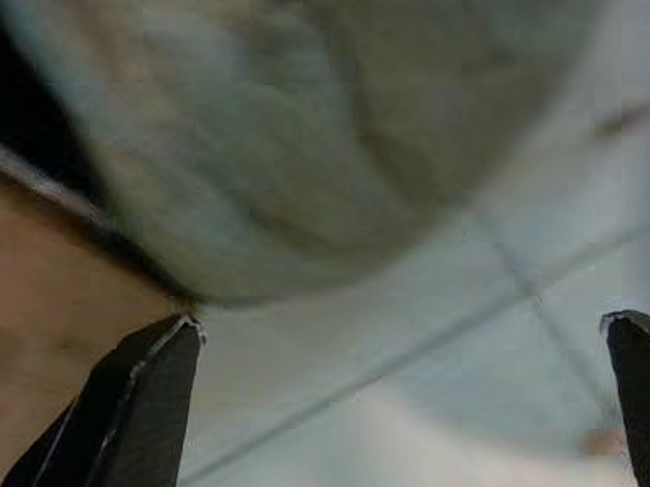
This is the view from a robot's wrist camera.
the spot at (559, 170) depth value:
78cm
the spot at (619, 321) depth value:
11cm
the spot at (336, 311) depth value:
79cm
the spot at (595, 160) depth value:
77cm
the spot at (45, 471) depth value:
7cm
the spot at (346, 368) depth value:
76cm
